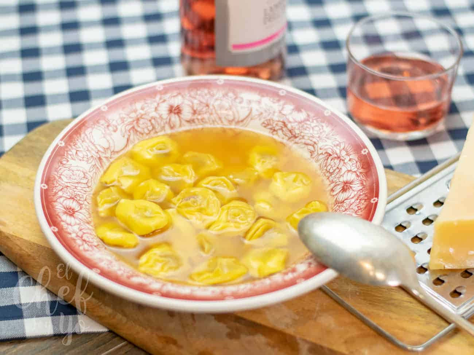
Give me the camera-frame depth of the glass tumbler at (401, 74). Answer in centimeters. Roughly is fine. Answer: Roughly 80 centimeters from the viewpoint.
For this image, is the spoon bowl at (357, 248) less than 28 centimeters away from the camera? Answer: no
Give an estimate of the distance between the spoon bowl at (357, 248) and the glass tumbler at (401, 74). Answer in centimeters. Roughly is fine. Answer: Roughly 27 centimeters.
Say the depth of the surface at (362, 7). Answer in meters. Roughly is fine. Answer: That's 0.92 meters.
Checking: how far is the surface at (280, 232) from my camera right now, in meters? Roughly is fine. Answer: 0.61 meters.
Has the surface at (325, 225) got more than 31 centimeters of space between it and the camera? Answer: yes
